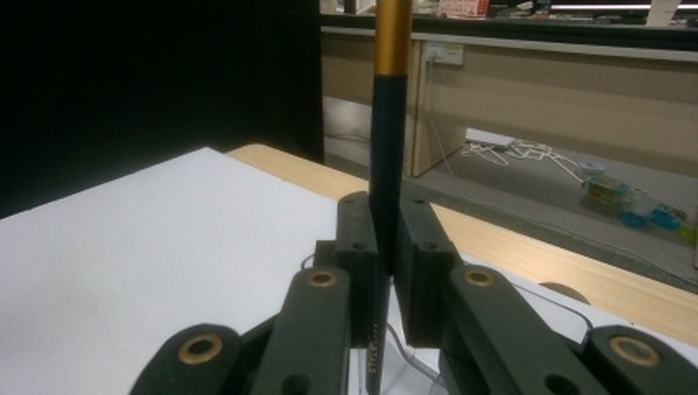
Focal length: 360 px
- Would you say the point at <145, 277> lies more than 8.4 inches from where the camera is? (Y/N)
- Y.
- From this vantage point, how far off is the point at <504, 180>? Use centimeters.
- Approximately 180.9 centimeters.
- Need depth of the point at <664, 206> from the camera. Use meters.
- Close to 1.504 meters.
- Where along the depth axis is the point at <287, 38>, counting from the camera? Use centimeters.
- Around 118.5 centimeters.
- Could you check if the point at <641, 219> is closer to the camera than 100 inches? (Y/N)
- Y.
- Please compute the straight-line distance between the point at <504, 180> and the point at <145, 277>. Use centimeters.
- They're about 178.6 centimeters apart.
